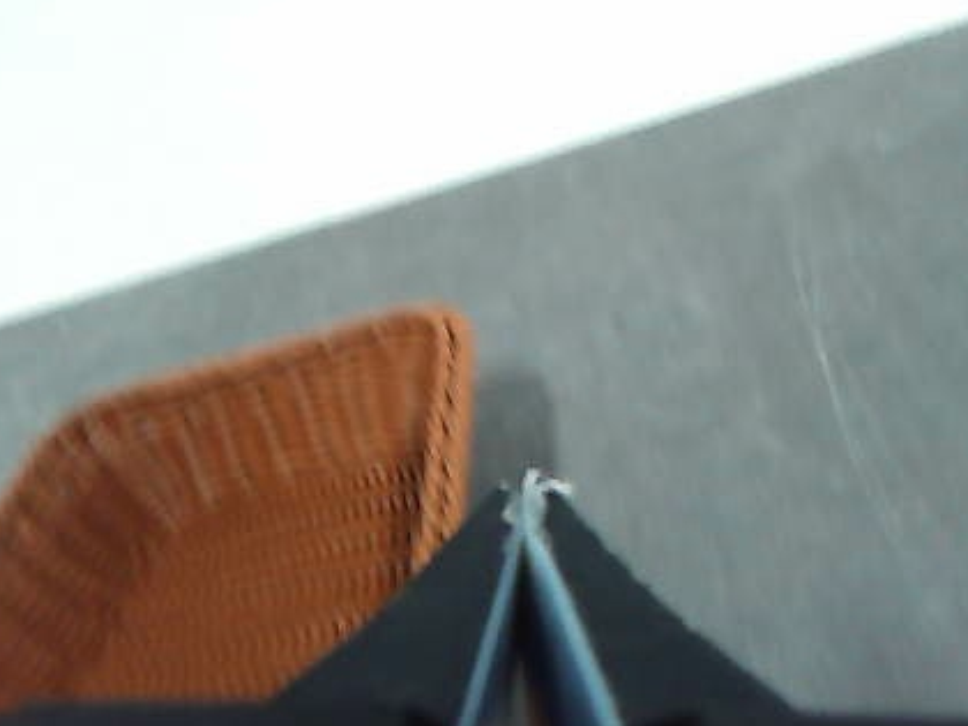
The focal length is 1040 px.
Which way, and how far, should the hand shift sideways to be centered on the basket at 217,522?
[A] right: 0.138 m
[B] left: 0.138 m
[B]

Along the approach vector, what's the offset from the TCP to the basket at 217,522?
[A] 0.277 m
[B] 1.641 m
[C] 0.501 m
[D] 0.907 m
[A]

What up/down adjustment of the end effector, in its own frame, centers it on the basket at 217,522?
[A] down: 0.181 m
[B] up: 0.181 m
[A]

